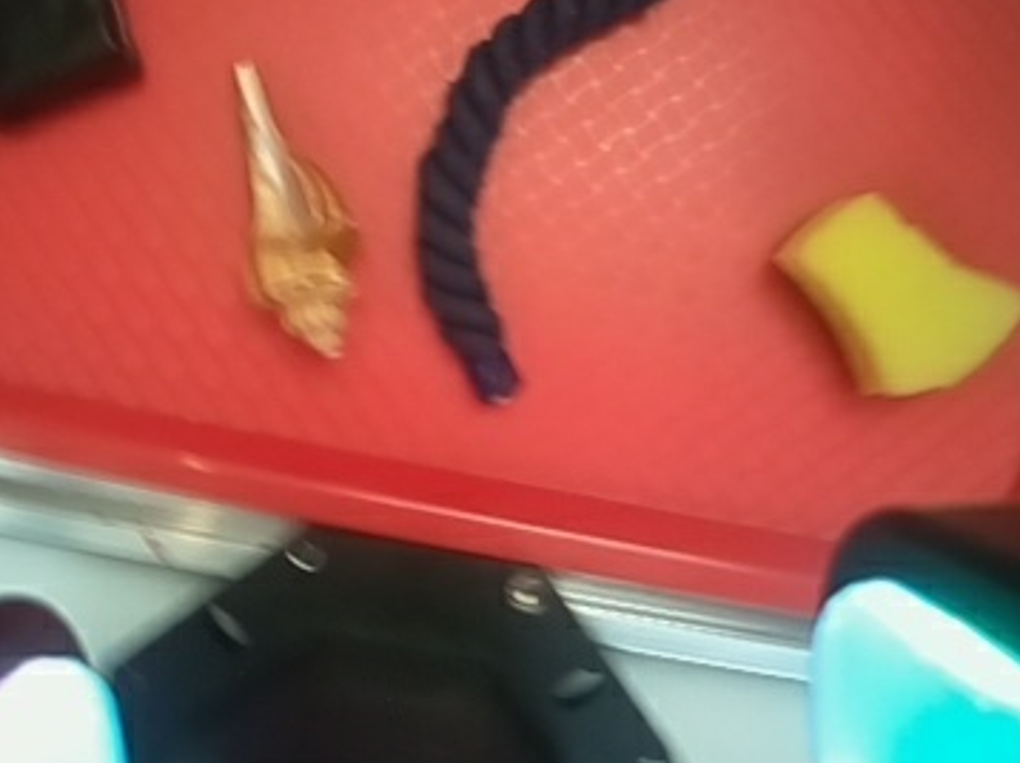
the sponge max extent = 6 centimeters
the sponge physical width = 4 centimeters
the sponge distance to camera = 23 centimeters
